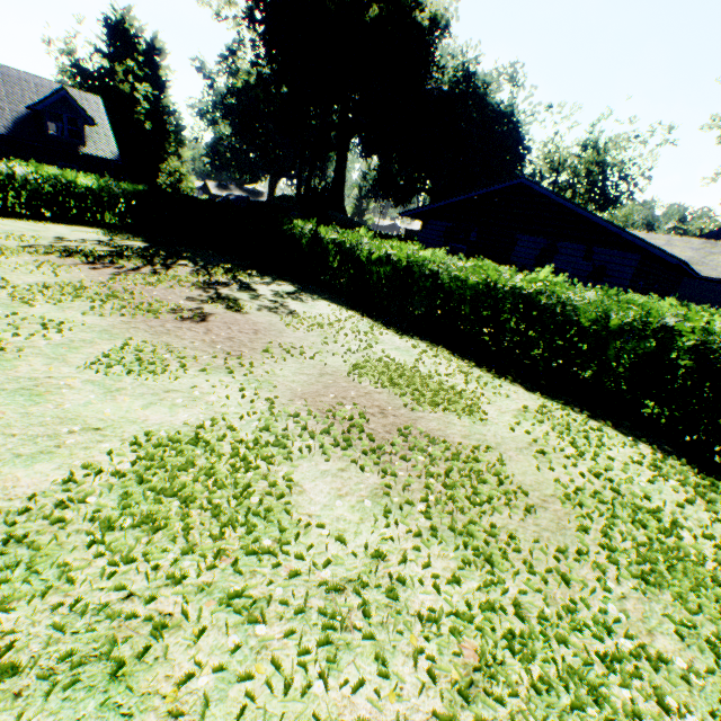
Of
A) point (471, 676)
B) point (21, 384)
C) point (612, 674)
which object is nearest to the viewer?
point (471, 676)

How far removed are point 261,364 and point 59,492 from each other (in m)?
3.76

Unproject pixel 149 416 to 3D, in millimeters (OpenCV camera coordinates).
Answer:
(-2795, 738, 4770)

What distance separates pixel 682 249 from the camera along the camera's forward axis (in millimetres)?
21844

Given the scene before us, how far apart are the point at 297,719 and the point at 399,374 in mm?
5615

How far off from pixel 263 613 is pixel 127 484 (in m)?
1.92

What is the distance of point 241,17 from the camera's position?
1657 inches

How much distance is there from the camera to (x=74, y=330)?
22.1 ft

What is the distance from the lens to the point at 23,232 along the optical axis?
13.8 metres

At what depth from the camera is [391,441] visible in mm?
5020

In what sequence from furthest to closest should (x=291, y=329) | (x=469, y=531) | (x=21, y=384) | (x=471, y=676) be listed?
(x=291, y=329) > (x=21, y=384) > (x=469, y=531) > (x=471, y=676)

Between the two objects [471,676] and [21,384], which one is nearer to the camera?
[471,676]

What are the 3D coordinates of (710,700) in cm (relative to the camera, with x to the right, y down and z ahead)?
(257, 249, 265)

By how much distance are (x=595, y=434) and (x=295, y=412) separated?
548 cm

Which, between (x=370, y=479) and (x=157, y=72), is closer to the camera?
(x=370, y=479)

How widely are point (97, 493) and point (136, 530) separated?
2.13 feet

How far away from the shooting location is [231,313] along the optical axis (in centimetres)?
927

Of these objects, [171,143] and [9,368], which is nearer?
[9,368]

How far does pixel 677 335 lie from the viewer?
24.8ft

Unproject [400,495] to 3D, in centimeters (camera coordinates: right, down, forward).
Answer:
(44, 149, 399)

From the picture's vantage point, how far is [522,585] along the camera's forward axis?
10.6ft

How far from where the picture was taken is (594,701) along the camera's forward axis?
2.45 m

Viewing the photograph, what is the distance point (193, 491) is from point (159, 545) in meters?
0.57
